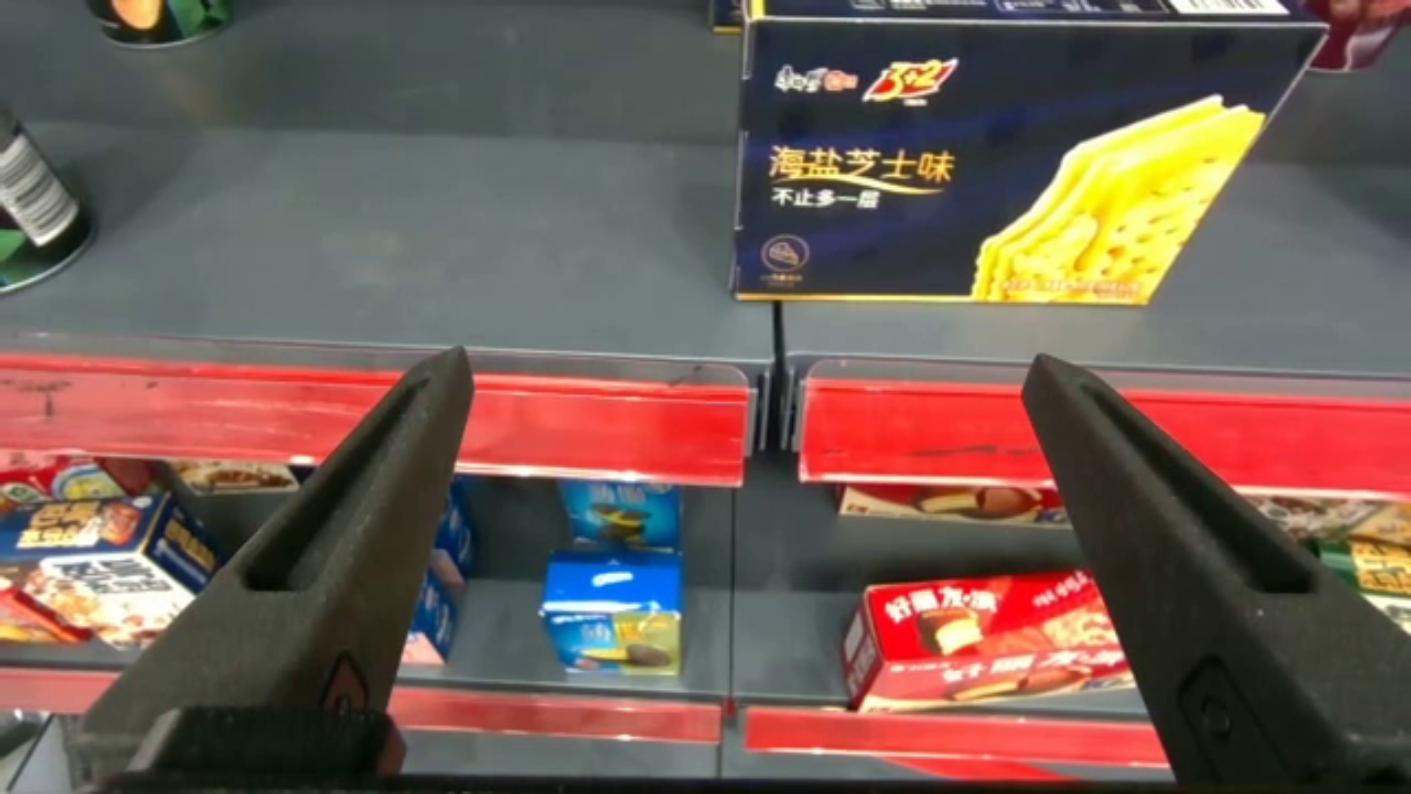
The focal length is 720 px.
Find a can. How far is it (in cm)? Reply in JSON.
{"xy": [47, 228], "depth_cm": 28.0}
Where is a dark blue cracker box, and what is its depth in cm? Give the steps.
Position in the image: (609, 609)
Opposite edges: (541, 610), (682, 614)
Size in pixels = √((682 - 541)² + (614 - 610)²) = 141 px
True size ≈ 9.7 cm
Depth = focal length · true size / size in pixels = 720 · 9.7 / 141 = 49.5 cm
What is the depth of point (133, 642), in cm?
58.8
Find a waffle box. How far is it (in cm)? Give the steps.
Position in the image: (997, 144)
Opposite edges: (741, 152), (1246, 152)
Size in pixels = 1246 - 741 = 505 px
True size ≈ 15.5 cm
Depth = focal length · true size / size in pixels = 720 · 15.5 / 505 = 22.1 cm
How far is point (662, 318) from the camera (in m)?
0.270
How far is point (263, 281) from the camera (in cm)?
28.6
